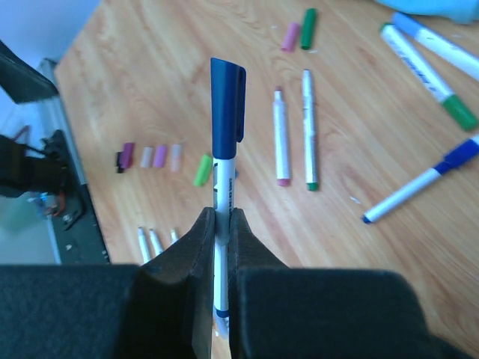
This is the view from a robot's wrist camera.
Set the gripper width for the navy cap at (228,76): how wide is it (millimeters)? 14 mm.
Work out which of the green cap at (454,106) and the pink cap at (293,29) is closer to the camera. The green cap.
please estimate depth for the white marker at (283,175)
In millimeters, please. 304 mm.
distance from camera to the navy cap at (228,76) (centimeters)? 11.3 cm.
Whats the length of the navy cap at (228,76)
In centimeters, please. 3.9 cm.
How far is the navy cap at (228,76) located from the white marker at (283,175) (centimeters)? 20.1 cm.
